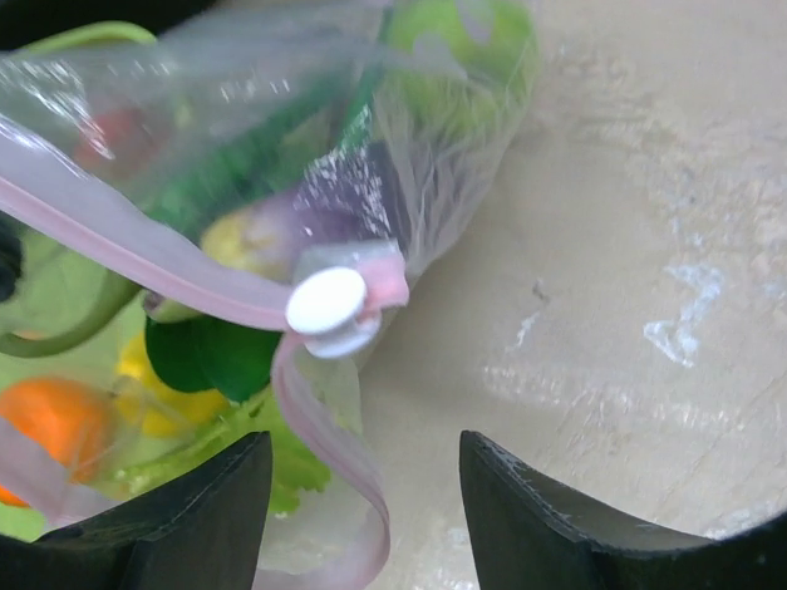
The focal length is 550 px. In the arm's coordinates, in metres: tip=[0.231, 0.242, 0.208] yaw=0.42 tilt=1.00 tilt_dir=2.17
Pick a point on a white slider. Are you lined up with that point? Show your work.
White slider: pixel (328, 301)
Spot straight below the gripper: (449, 439)
Error right in the image ≈ 0.009 m (measured parallel to the ground, though from here the point appears left of the landing spot)
Error up in the image ≈ 0.025 m
Image right, in the arm's axes = (cos(yaw), sin(yaw)) = (cos(0.42), sin(0.42)) = (0.913, 0.408)
Image up, in the arm's axes = (-sin(yaw), cos(yaw)) = (-0.408, 0.913)
Move = error right × image right + error up × image up = 0.009 × (0.913, 0.408) + 0.025 × (-0.408, 0.913) = (-0.002, 0.026) m
Target = tip + move = (0.231, 0.242) + (-0.002, 0.026) = (0.229, 0.268) m
Distance to move = √((-0.002)² + 0.026²) = 0.026 m
Lined up (within 0.02 m)? 0.026 ≥ 0.02, so no
